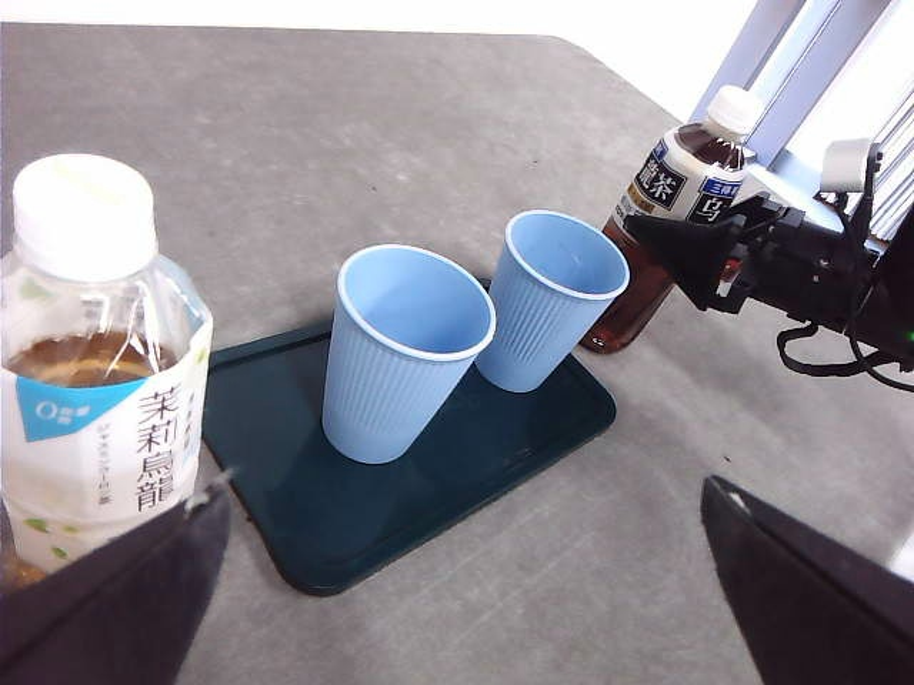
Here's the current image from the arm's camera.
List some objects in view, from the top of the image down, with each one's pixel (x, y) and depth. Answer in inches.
- light blue cup: [556, 274], 17.8 in
- light blue cup: [410, 321], 14.9 in
- clear plastic tea bottle: [106, 341], 6.6 in
- dark rectangular tray: [327, 521], 13.6 in

